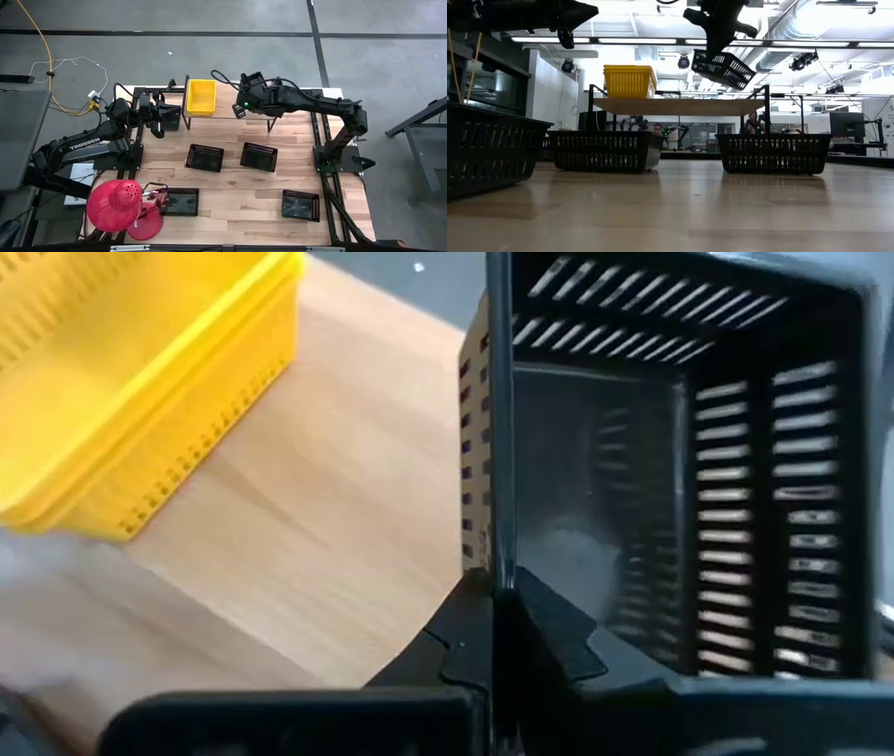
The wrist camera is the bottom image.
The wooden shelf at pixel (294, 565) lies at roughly 218mm from the camera.
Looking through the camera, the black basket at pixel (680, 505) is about 178mm away.
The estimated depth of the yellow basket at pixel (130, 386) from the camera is 165mm.
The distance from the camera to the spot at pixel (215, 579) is 212mm.
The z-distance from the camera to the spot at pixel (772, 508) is 157mm.
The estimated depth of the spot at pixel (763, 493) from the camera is 160mm.
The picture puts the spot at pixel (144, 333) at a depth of 248mm.
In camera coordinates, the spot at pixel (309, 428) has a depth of 246mm.
